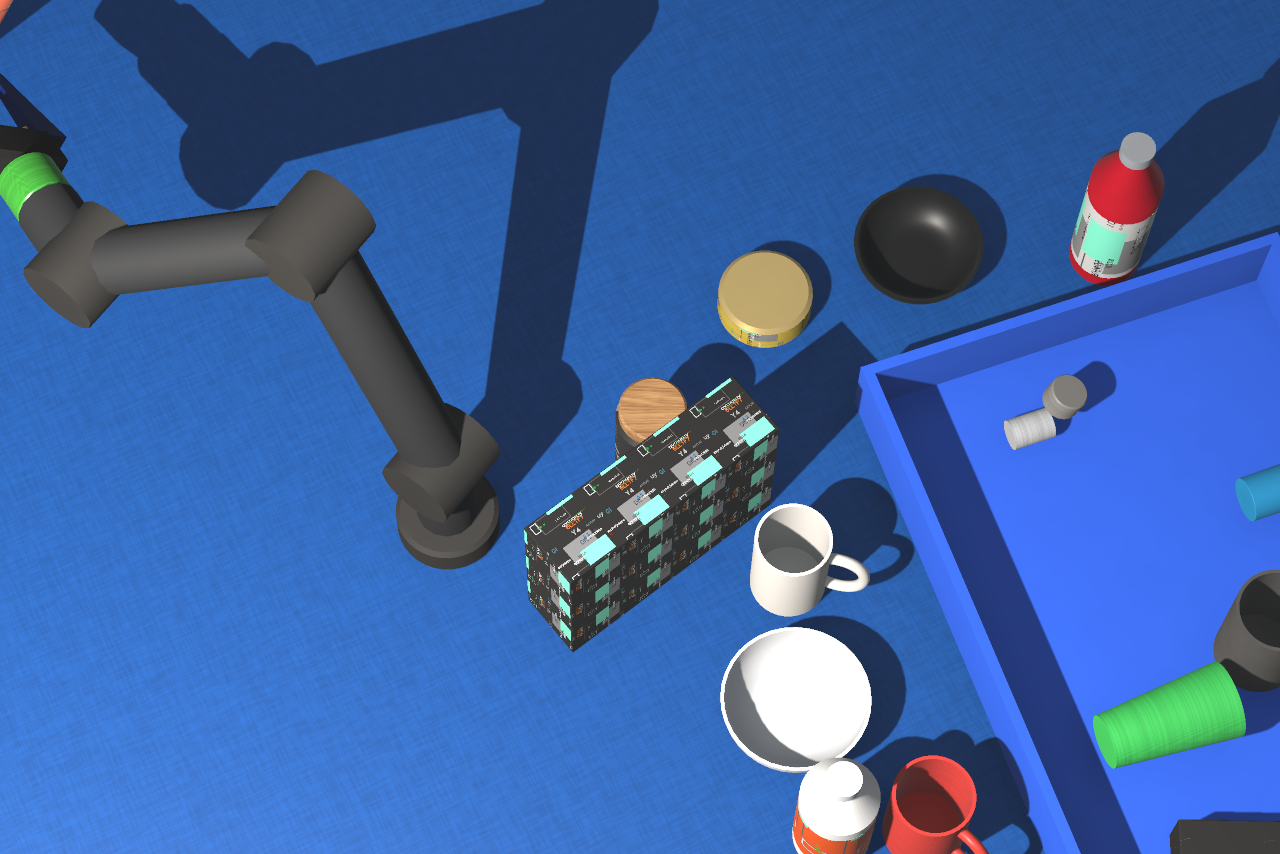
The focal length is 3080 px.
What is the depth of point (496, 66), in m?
2.902
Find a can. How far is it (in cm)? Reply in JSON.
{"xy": [765, 299], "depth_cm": 276.6}
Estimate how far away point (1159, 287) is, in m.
2.748
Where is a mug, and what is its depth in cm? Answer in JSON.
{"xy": [797, 561], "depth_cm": 269.8}
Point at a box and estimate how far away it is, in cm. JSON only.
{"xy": [651, 513], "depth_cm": 253.7}
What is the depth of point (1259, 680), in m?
2.627
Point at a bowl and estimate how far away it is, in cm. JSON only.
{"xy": [918, 245], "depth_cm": 282.5}
